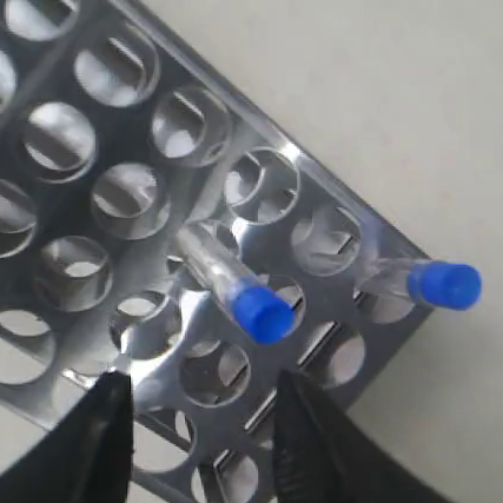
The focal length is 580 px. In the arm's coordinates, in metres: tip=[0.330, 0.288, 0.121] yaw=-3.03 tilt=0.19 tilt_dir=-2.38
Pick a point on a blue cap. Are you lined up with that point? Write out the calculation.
Blue cap: pixel (262, 312)
Spot straight below the gripper: (178, 326)
Offset right in the image: about 0.016 m
Offset up in the image: about 0.016 m
Image right, in the arm's axes = (cos(yaw), sin(yaw)) = (cos(-3.03), sin(-3.03)) = (-0.994, -0.111)
Image up, in the arm's axes = (-sin(yaw), cos(yaw)) = (0.111, -0.994)
Move = offset right * image right + offset up * image up = 0.016 * (-0.994, -0.111) + 0.016 * (0.111, -0.994) = (-0.014, -0.018) m
New position = tip + move = (0.330, 0.288) + (-0.014, -0.018) = (0.316, 0.270) m
Length of the move = sqrt((-0.014)^2 + (-0.018)^2) = 0.023 m
Lined up (within 0.02 m)? 0.023 >= 0.02, so no
